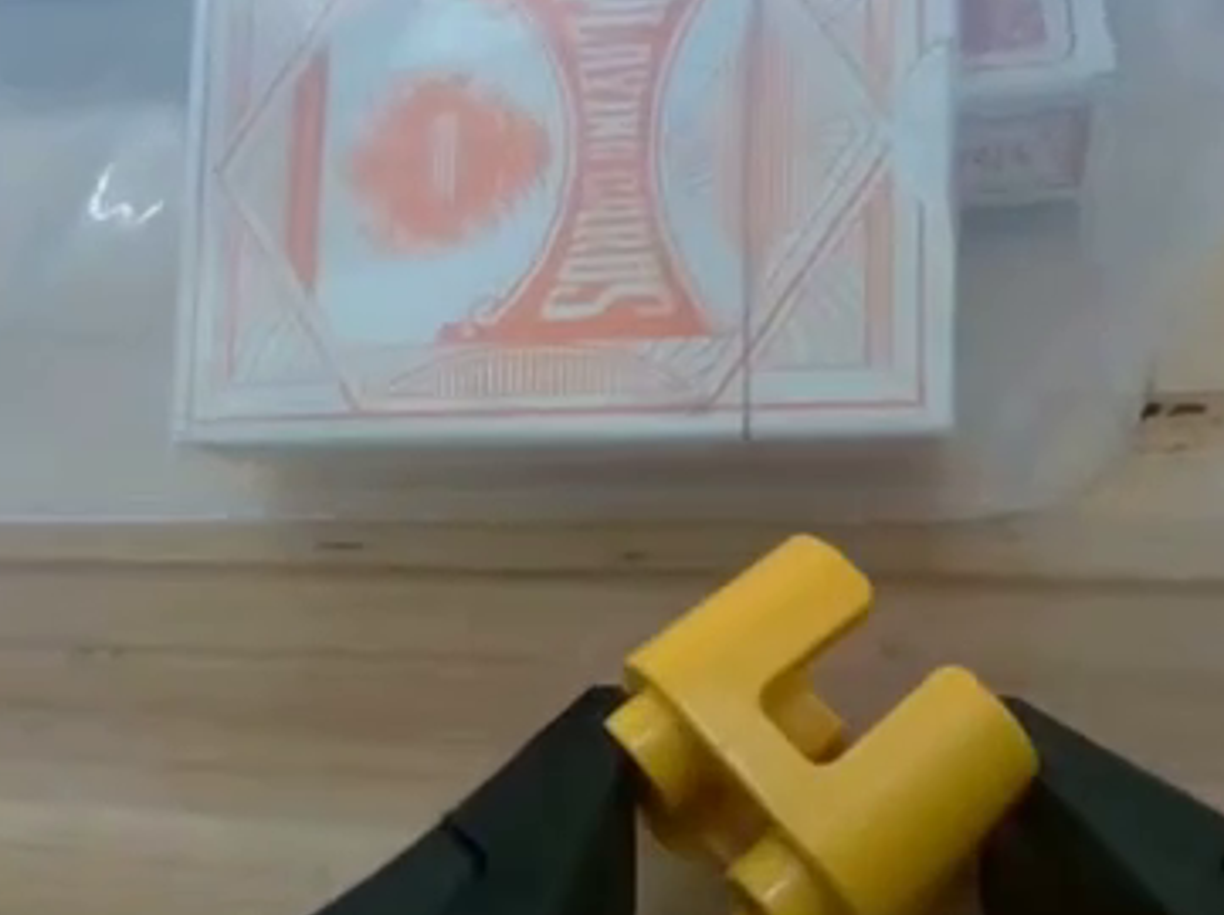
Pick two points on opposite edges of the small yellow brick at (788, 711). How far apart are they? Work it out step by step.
Physical size: about 3.0 cm
Edge pixels: (707, 601), (931, 903)
Apparent size = sqrt((931 - 707)^2 + (903 - 601)^2) = 376 px
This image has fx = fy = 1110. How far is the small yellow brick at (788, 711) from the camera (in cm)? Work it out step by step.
Distance from the camera = focal length * physical size / apparent size = 1110 * 3.0 / 376 = 8.9 cm
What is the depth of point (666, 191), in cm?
11.9
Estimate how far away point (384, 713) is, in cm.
13.1
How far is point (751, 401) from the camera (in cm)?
11.6
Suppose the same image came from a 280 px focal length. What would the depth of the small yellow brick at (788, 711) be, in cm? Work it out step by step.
Distance from the camera = focal length * physical size / apparent size = 280 * 3.0 / 376 = 2.2 cm
